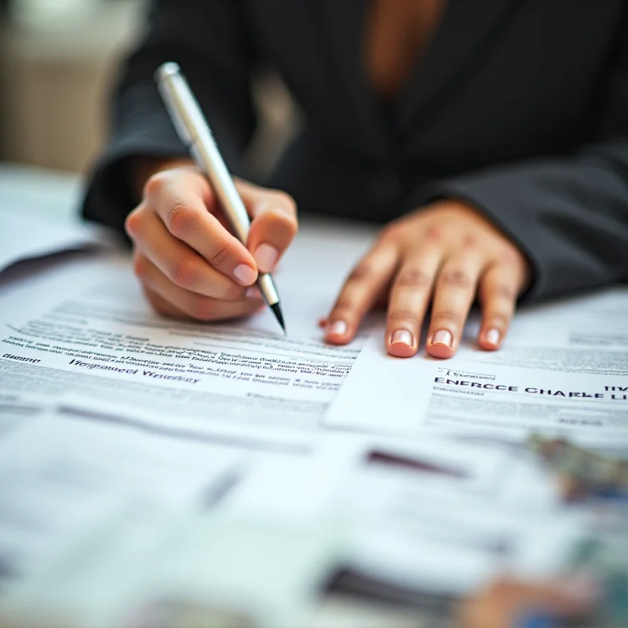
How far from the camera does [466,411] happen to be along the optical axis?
35 centimetres

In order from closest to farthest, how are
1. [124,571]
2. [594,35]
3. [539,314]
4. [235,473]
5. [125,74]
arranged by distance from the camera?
[124,571], [235,473], [539,314], [594,35], [125,74]

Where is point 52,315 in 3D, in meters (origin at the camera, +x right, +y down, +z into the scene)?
(-0.18, 0.00, 0.48)

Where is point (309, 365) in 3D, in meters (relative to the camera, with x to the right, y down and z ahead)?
(0.00, 0.03, 0.41)

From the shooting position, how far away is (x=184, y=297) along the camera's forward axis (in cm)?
46

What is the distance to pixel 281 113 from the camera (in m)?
1.85

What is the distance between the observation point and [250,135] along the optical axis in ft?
2.84

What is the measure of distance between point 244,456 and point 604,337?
0.28 metres

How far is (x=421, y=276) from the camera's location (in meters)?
0.47

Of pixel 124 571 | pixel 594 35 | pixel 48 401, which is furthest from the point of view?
pixel 594 35

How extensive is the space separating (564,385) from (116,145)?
0.46 meters

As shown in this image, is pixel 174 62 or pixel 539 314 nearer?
pixel 539 314

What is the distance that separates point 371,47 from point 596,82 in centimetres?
24

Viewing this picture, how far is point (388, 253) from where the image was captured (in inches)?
20.0

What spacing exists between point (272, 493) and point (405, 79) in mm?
615

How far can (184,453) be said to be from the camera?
30cm

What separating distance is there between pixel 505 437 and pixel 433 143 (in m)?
0.48

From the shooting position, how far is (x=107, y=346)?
43 centimetres

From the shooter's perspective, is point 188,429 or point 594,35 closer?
point 188,429

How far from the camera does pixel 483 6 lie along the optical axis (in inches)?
26.1

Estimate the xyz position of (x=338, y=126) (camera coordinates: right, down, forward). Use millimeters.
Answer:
(28, -213, 773)

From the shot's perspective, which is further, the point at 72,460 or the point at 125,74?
the point at 125,74

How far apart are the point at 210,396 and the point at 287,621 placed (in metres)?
0.16
